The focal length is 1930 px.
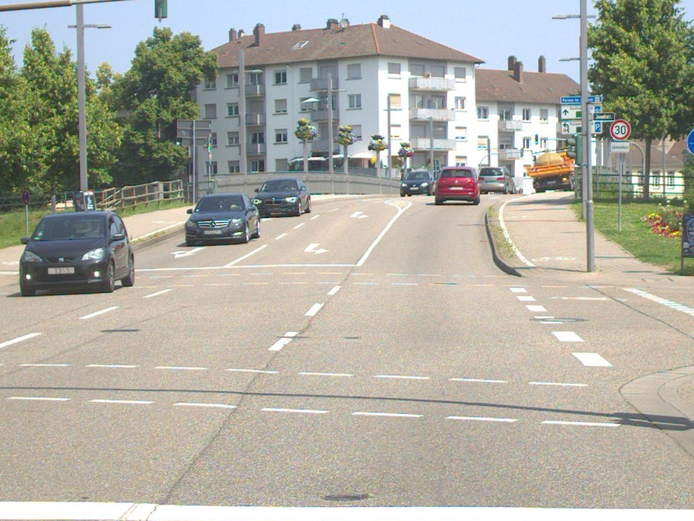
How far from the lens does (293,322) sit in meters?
24.5

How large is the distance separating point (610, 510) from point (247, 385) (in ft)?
22.1

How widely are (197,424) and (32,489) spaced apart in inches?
123

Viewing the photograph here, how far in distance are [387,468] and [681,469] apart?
1.73m

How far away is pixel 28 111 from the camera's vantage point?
62.5 m

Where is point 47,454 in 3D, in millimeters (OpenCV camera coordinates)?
(-1797, 1153, 11696)

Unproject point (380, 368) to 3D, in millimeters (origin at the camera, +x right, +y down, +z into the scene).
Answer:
(312, 1001, 18156)

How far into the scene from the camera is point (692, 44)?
72950 millimetres

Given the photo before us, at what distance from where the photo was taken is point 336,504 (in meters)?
10.1

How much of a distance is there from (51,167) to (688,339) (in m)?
45.2

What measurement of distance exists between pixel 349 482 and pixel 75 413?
153 inches

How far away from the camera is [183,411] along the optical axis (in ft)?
46.2

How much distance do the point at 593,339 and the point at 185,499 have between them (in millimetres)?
12292

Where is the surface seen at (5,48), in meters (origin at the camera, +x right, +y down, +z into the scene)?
(-11.15, -6.86, 63.56)

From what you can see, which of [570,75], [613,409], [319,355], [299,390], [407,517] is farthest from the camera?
[570,75]

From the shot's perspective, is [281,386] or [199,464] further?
[281,386]

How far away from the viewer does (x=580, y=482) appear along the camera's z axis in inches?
421

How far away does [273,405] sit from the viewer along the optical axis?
1466cm

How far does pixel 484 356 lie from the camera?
19549 millimetres

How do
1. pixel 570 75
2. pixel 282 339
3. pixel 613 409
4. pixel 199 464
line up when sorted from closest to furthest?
pixel 199 464 → pixel 613 409 → pixel 282 339 → pixel 570 75

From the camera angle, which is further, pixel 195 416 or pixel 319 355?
pixel 319 355

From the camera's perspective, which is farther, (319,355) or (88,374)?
(319,355)

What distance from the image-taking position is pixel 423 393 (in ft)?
51.5
